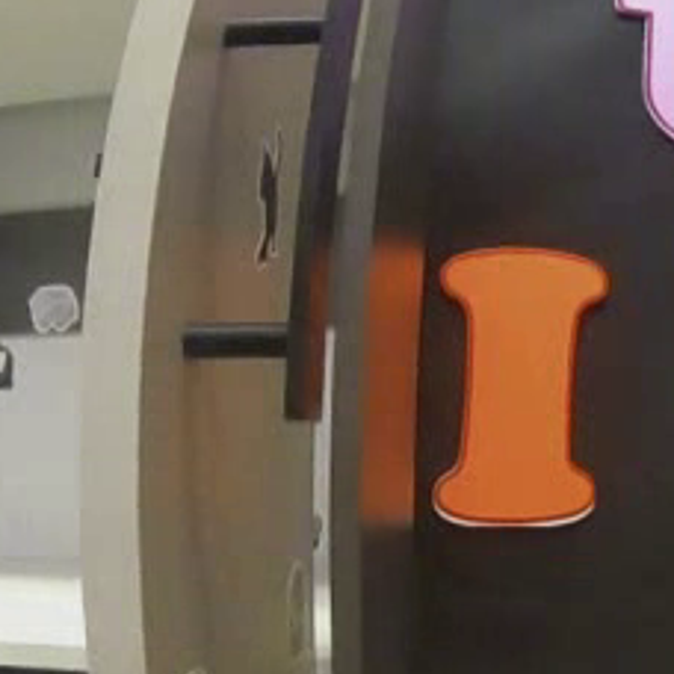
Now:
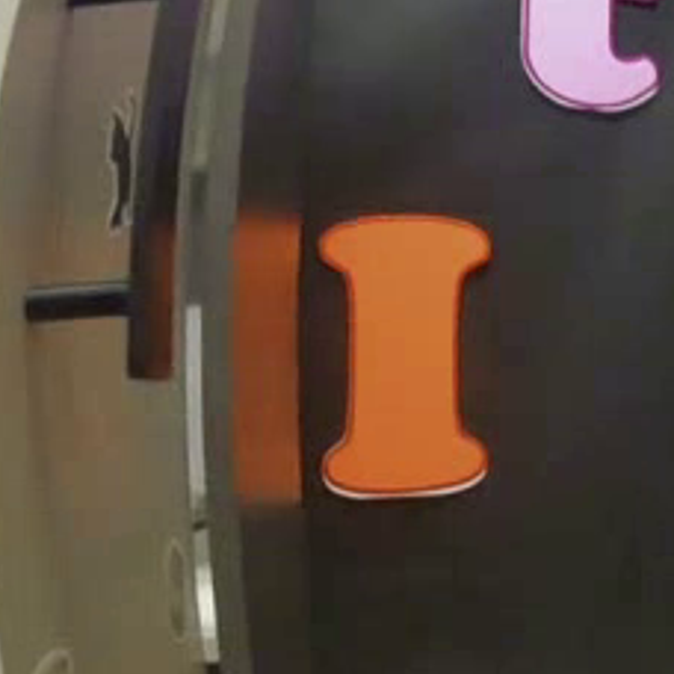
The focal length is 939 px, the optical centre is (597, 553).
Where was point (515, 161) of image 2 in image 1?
[636, 199]
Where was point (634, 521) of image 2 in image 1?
out of view
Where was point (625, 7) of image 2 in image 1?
out of view
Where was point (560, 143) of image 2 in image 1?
out of view
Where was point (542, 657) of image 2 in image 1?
out of view
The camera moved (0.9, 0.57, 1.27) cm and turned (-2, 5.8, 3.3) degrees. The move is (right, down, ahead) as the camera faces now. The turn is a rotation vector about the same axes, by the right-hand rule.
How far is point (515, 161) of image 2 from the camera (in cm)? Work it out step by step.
Same point in image 1: (636, 199)
Lens distortion: too large to triangulate
Depth: about 89.8 cm
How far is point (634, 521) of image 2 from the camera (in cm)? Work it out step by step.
Same point in image 1: out of view, so can't triangulate
Depth: about 100.2 cm
